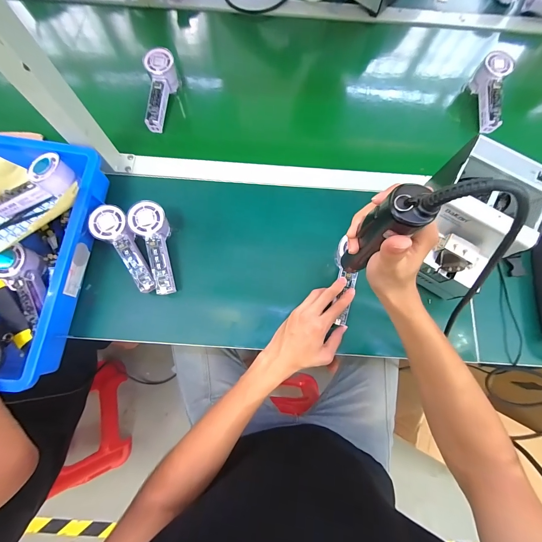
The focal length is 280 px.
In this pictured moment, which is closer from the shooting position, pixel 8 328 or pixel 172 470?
pixel 172 470

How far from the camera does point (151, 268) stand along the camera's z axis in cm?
43.9

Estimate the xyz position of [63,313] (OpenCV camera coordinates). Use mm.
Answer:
(-324, 66, 431)

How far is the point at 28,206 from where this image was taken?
48.0cm

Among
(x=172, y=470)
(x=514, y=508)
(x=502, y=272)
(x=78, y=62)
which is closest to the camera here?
(x=514, y=508)

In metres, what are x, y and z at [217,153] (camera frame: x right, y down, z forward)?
(-0.228, -0.498, 1.173)

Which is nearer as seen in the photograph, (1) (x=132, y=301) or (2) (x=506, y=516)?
(2) (x=506, y=516)

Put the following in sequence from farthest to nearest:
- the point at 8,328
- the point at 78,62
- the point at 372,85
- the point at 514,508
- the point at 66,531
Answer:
the point at 66,531 → the point at 78,62 → the point at 372,85 → the point at 8,328 → the point at 514,508

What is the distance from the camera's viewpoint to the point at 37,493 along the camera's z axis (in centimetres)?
57.0

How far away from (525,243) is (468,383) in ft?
0.66

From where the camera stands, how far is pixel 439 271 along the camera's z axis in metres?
0.42

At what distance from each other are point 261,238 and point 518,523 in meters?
0.49

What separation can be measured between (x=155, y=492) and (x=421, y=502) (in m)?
0.94

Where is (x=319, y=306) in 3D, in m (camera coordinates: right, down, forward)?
(0.071, 0.052, 0.402)

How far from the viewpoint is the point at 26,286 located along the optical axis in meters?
0.42

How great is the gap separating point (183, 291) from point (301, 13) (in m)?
0.73

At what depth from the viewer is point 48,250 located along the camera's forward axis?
1.545ft

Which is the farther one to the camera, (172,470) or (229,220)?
(229,220)

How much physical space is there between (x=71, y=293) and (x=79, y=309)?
0.03 metres

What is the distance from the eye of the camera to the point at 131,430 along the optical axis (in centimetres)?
110.1

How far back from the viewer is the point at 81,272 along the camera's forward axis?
17.94 inches

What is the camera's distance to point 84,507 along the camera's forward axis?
3.696 ft

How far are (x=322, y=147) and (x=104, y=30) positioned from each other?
869 mm
